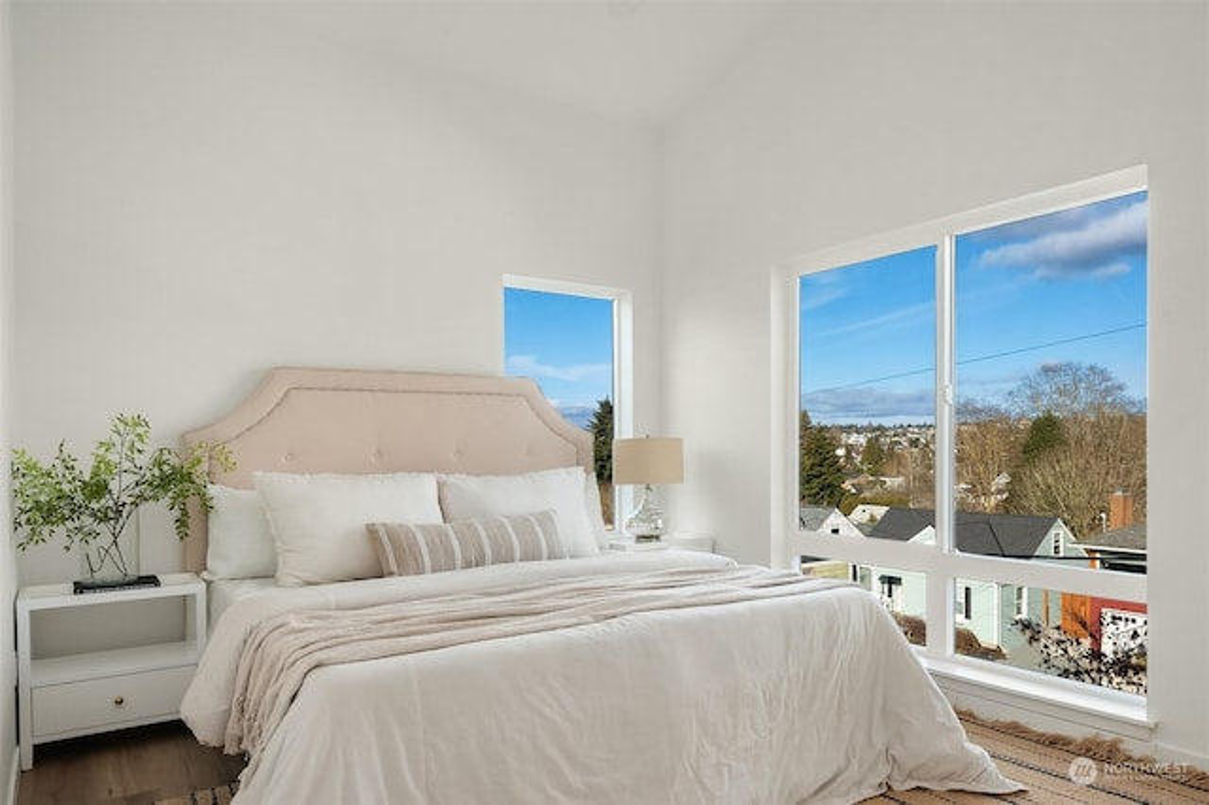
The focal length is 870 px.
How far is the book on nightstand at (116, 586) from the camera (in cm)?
307.2
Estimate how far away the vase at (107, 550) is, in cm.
338.5
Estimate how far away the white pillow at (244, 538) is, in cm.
338.9
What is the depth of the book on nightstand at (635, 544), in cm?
432.0
